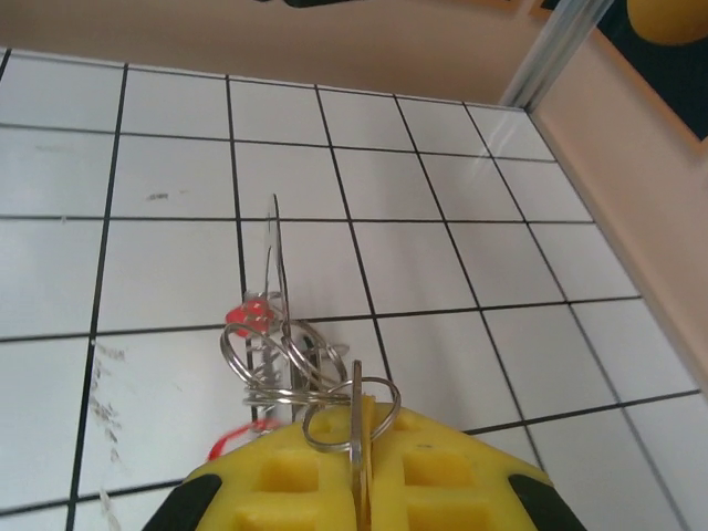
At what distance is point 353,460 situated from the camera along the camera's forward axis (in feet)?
0.219

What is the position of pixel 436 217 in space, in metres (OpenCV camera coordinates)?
(0.083, -0.053, 0.437)

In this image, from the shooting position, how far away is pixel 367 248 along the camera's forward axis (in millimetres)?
391

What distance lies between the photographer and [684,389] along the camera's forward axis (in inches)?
15.49

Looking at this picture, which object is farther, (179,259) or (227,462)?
(179,259)

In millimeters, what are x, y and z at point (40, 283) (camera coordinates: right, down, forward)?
(-215, 9, 296)

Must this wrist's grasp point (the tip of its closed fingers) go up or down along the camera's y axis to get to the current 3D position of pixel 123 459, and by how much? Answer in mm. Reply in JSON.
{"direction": "down", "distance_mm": 76}

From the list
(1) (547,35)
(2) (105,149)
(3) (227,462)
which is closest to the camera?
(3) (227,462)

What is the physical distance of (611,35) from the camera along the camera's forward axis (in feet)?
1.730

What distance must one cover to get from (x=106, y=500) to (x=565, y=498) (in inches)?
11.73

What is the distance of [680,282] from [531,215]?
0.553 feet

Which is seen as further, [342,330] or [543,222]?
[543,222]

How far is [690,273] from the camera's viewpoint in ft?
1.466

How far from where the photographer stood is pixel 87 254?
12.48 inches

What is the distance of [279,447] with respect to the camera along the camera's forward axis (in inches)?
2.83

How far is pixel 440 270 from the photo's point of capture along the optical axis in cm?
39.9

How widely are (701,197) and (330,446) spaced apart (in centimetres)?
51.9

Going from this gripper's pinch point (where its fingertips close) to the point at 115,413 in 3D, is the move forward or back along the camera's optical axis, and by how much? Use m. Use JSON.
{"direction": "forward", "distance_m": 0.171}

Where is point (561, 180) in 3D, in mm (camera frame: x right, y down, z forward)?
(254, -109, 532)

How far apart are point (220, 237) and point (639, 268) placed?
449 mm

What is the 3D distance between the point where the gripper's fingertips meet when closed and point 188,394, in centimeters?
22.3

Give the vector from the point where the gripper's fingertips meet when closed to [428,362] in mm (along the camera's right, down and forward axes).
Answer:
(56, 38, 248)

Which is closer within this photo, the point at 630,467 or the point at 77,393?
the point at 77,393

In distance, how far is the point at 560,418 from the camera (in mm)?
344

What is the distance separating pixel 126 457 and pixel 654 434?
39.7 centimetres

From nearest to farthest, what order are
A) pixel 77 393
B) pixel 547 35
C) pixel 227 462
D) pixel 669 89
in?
pixel 227 462
pixel 77 393
pixel 669 89
pixel 547 35

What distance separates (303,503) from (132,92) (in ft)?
1.541
